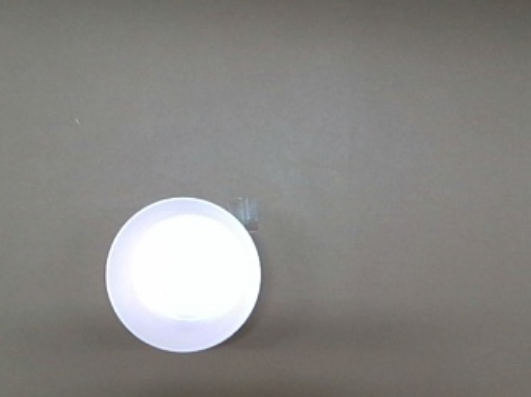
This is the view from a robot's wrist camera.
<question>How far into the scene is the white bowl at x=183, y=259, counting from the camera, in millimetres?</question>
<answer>514</answer>
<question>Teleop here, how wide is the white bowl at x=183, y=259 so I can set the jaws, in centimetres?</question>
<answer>12.1</answer>
